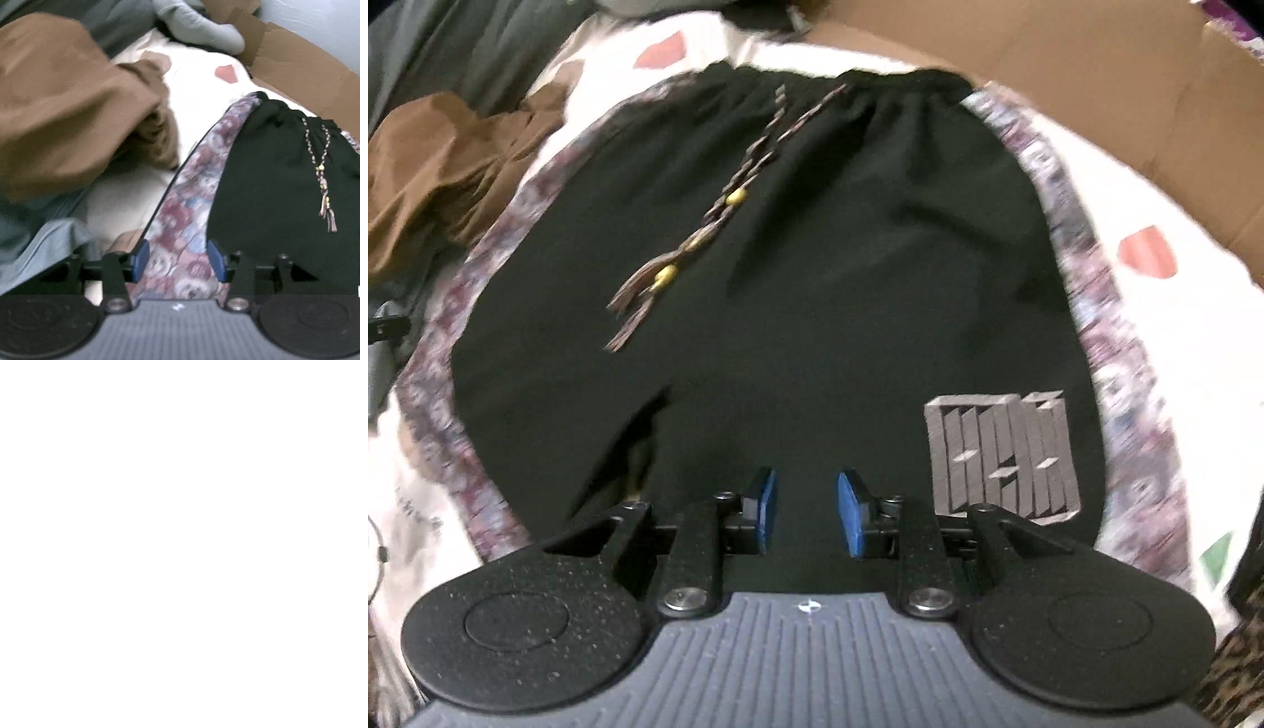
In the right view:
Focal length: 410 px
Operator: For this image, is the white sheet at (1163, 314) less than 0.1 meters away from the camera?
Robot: no
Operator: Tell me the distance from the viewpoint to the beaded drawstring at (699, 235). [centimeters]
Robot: 28.7 centimeters
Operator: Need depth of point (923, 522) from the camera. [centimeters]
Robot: 8.4 centimeters
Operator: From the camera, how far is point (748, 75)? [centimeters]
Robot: 33.5 centimeters
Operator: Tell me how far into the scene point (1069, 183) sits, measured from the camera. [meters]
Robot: 0.259 meters
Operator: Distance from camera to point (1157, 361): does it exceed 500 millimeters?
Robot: no
